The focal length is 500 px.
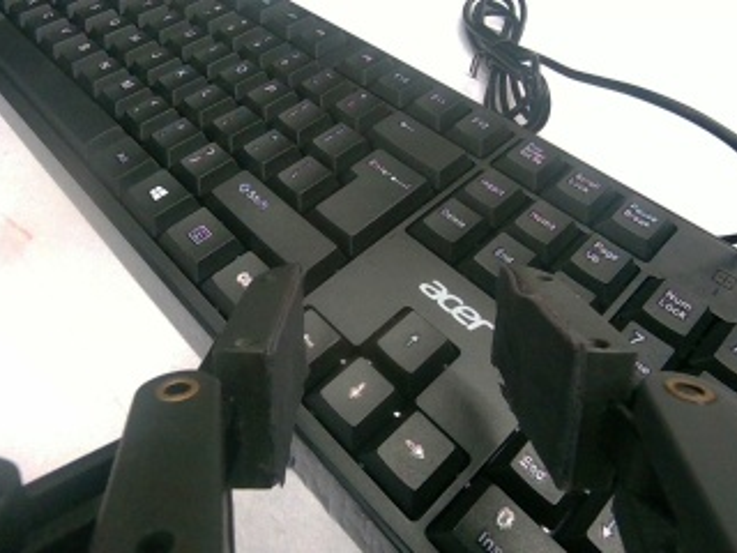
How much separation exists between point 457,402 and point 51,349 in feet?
0.386

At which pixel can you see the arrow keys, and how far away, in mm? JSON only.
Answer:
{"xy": [376, 385], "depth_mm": 120}

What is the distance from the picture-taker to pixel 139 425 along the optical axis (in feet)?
0.202

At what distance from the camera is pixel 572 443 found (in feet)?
0.237

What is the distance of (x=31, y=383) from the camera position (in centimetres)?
13.8

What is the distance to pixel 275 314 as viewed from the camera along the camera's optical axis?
81 mm

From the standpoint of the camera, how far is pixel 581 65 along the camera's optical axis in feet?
0.797

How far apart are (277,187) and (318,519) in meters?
0.098

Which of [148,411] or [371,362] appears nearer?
[148,411]

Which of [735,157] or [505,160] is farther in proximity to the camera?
[735,157]

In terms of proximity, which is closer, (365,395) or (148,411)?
(148,411)

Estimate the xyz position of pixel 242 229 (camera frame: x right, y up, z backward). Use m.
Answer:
(-0.038, 0.014, -0.150)

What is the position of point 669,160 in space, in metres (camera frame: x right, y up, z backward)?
(0.120, 0.047, -0.202)

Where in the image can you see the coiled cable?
[496, 54]

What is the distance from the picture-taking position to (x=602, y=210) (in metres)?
0.155

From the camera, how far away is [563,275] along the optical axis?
141 millimetres

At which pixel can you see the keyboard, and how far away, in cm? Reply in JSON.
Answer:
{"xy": [330, 114], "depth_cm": 18.2}

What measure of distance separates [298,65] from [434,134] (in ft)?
0.217

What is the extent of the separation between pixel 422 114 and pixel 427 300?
0.255 ft

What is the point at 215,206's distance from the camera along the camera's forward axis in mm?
157
